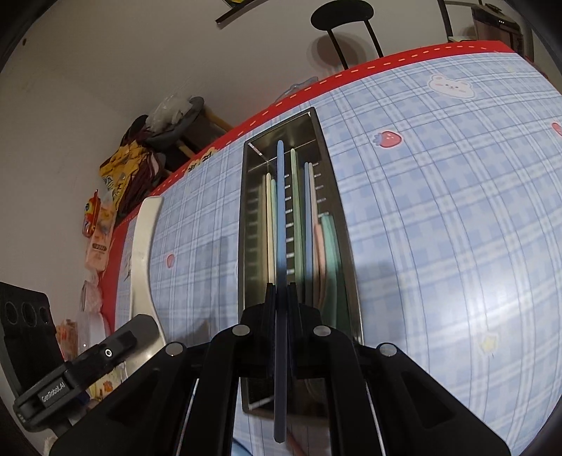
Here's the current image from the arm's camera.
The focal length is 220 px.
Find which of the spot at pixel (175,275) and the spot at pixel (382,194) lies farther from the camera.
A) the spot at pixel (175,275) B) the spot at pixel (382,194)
A
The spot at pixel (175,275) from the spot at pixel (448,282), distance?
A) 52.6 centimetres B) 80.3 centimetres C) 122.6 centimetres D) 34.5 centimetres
D
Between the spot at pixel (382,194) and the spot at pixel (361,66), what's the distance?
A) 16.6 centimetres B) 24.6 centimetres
B
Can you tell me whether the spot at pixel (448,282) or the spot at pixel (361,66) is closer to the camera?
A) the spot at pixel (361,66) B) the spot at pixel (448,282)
B
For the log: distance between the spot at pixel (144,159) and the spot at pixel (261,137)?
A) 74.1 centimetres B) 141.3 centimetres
A
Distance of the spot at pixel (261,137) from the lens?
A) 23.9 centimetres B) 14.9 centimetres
A
